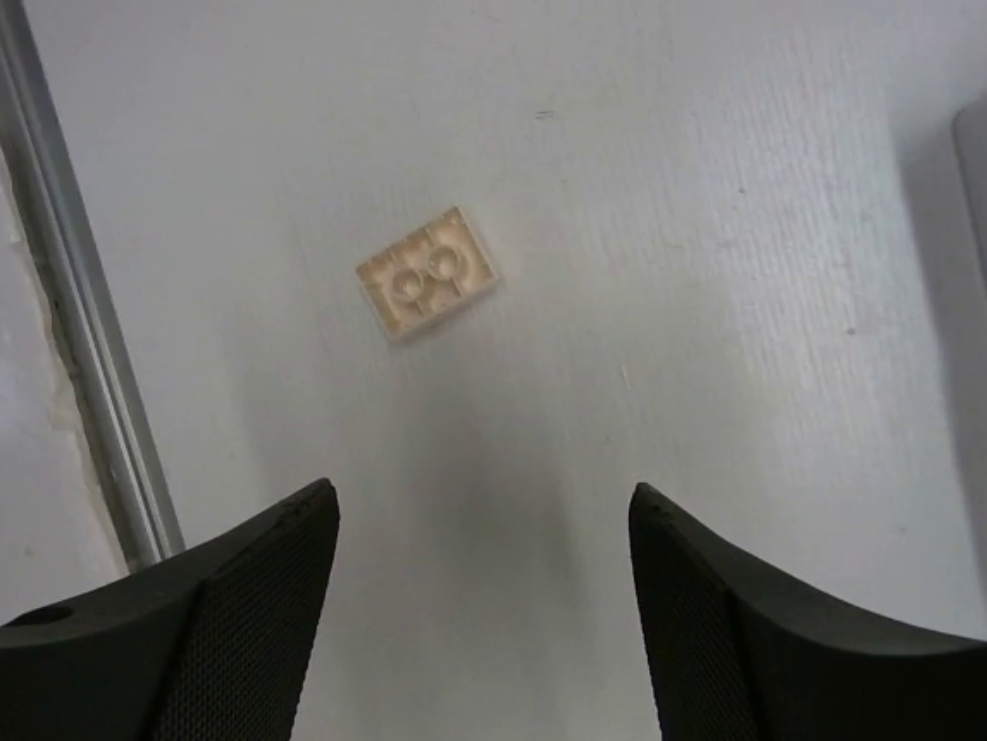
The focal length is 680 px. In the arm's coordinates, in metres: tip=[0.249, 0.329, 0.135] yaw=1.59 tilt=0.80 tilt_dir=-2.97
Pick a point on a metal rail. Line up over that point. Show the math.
Metal rail: at (62, 293)
Spot straight below the gripper: (545, 436)
Gap right in the image: about -0.217 m
Gap up in the image: about 0.059 m
Image right, in the arm's axes = (cos(yaw), sin(yaw)) = (cos(1.59), sin(1.59)) = (-0.019, 1.000)
Image up, in the arm's axes = (-sin(yaw), cos(yaw)) = (-1.000, -0.019)
Move = gap right * image right + gap up * image up = -0.217 * (-0.019, 1.000) + 0.059 * (-1.000, -0.019) = (-0.055, -0.218) m
Goal = tip + move = (0.249, 0.329) + (-0.055, -0.218) = (0.194, 0.111) m
Distance to move = sqrt((-0.055)^2 + (-0.218)^2) = 0.225 m
Lined up already (within 0.02 m)? 0.225 >= 0.02, so no
